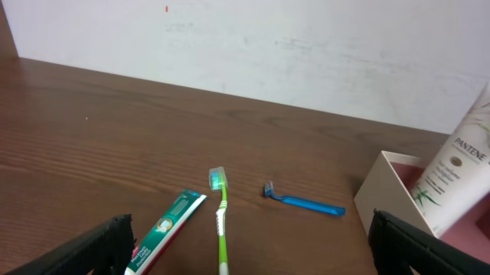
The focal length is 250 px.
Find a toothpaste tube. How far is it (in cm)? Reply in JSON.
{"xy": [147, 252], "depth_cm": 22.6}
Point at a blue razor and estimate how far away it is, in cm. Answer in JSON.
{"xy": [334, 210], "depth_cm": 33.0}
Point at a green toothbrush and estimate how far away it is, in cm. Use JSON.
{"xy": [218, 183], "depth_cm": 33.0}
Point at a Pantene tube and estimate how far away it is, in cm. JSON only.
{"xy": [452, 187], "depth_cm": 23.2}
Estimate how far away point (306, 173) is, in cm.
40.1
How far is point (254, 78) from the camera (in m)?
0.59
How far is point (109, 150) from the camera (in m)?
0.37
